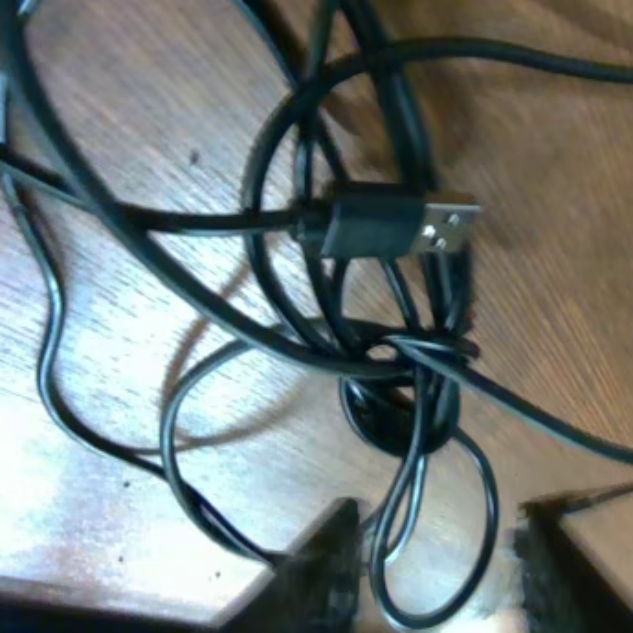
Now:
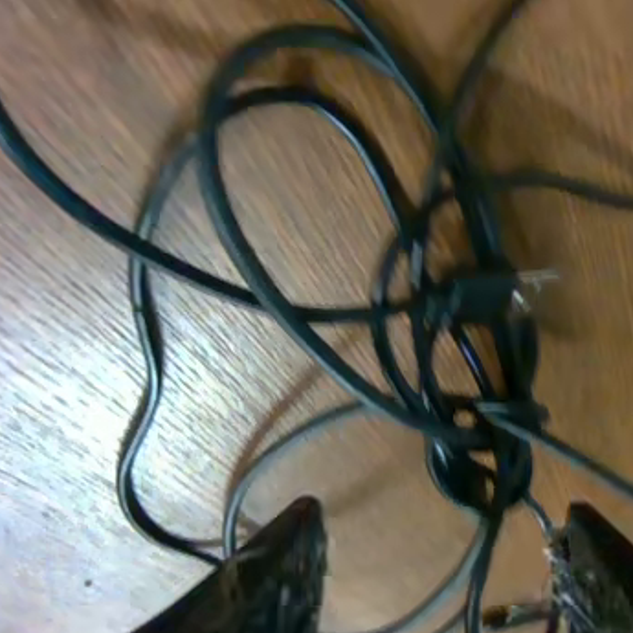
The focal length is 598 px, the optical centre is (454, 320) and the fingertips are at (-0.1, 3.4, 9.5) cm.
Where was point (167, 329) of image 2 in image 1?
[66, 242]
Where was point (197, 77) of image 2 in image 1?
out of view
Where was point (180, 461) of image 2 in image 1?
[107, 374]
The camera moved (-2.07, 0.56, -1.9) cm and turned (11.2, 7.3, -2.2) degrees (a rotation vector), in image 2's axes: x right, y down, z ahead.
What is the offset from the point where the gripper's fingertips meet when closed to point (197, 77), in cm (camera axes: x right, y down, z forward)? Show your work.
Match in image 1: out of view, so can't triangulate
Estimated depth: about 11.1 cm
Right of the camera = (x - centre x) * depth / focal length = (197 - 454) * 11.1 / 598 = -4.8 cm
Down from the camera = (y - centre y) * depth / focal length = (77 - 320) * 11.1 / 598 = -4.5 cm
Offset = (right, down, depth) - fingertips = (-4.8, -4.5, 11.1) - (-0.1, 3.4, 9.5) = (-4.7, -7.9, 1.6) cm
Would the fingertips close on that exact spot? no
